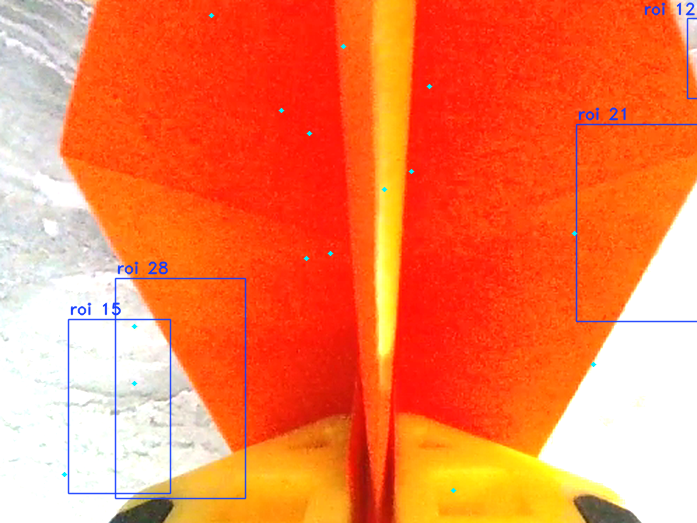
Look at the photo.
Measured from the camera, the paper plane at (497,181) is 0.071 metres away.
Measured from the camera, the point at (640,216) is 0.074 metres away.
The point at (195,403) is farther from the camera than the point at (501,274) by 0.025 metres.
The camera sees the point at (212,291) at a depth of 0.079 metres.
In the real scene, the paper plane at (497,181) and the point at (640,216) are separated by 0.021 metres, point to point.
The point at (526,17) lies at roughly 0.068 metres from the camera.
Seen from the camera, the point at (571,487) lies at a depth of 0.065 metres.
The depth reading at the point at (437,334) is 0.080 metres.
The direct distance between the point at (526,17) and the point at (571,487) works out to 0.058 metres.
